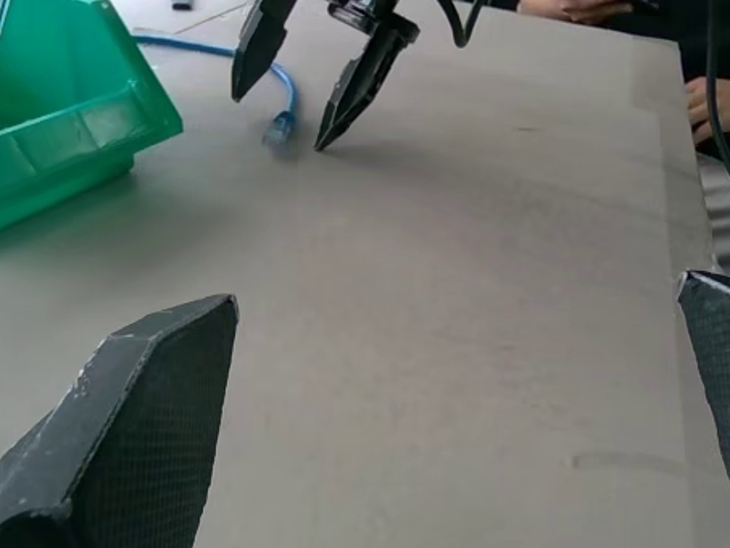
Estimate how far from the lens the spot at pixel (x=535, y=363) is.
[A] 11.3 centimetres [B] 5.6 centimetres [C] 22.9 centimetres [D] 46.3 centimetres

[C]

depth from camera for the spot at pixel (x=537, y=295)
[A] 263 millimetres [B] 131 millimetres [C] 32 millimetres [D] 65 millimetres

[A]

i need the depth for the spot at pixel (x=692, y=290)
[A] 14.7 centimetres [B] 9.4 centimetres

[B]

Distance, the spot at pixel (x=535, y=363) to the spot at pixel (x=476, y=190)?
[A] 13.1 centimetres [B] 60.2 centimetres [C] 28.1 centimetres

[A]

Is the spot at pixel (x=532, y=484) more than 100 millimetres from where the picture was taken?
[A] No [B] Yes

[B]

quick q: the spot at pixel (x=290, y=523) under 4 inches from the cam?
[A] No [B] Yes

[A]

